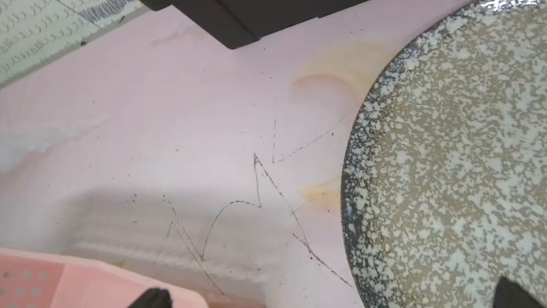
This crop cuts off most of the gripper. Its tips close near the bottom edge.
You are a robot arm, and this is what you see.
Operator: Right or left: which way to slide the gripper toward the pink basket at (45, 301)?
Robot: For the pink basket at (45, 301), it's left.
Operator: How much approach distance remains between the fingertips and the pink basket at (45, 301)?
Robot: 18.3 cm along the approach axis.
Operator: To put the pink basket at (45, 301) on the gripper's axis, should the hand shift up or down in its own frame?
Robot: It's down in the gripper's frame.
